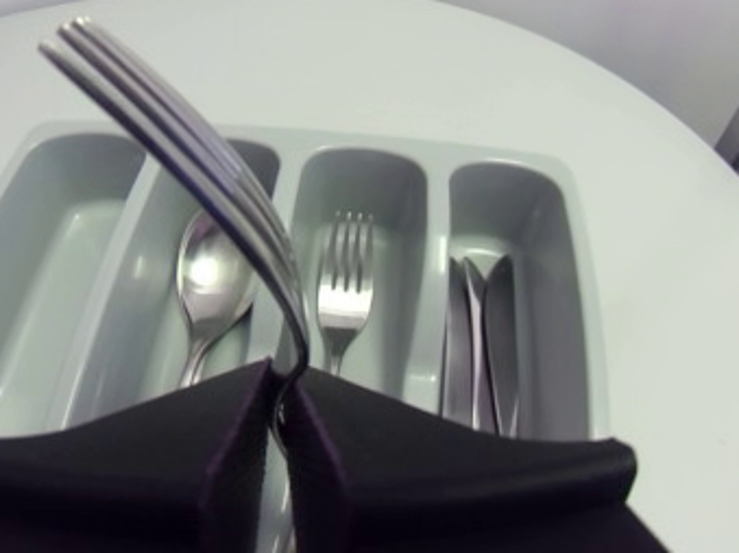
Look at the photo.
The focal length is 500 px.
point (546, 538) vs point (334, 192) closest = point (546, 538)
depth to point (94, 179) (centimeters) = 24.0
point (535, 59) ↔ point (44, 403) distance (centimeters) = 42.3
